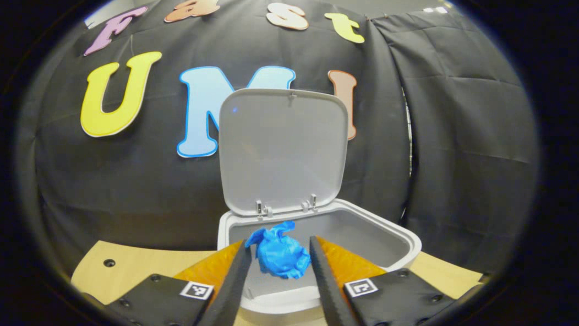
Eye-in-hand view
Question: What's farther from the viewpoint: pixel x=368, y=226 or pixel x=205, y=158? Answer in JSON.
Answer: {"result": "pixel x=205, y=158"}

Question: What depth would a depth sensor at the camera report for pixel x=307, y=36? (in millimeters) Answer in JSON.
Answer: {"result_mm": 600}

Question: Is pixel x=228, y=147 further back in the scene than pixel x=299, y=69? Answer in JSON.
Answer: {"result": false}

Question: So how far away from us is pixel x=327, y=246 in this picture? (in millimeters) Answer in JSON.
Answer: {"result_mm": 114}

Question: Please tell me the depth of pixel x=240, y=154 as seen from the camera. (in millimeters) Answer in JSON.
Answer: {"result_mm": 263}

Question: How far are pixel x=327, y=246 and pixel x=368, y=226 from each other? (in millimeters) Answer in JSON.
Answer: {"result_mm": 169}

